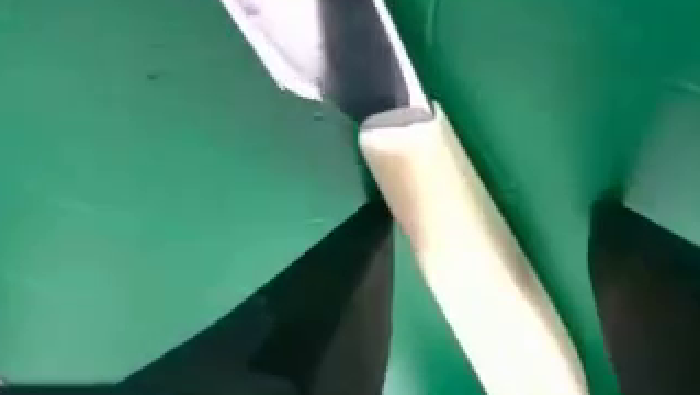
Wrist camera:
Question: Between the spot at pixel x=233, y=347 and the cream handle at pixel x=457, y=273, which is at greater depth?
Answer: The cream handle at pixel x=457, y=273 is farther.

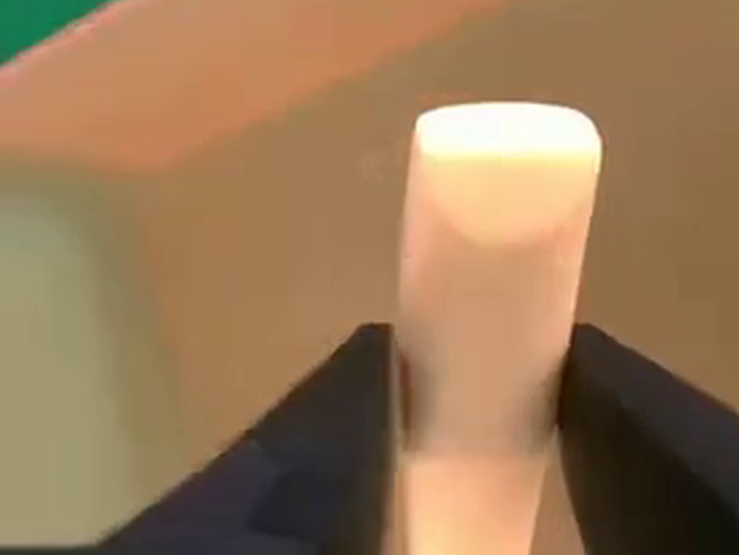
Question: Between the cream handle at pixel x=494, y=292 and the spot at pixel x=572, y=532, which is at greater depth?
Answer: The spot at pixel x=572, y=532 is farther.

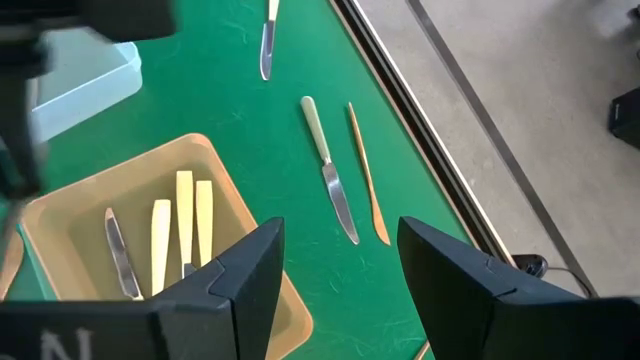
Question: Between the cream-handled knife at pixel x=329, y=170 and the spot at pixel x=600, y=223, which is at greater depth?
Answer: The spot at pixel x=600, y=223 is farther.

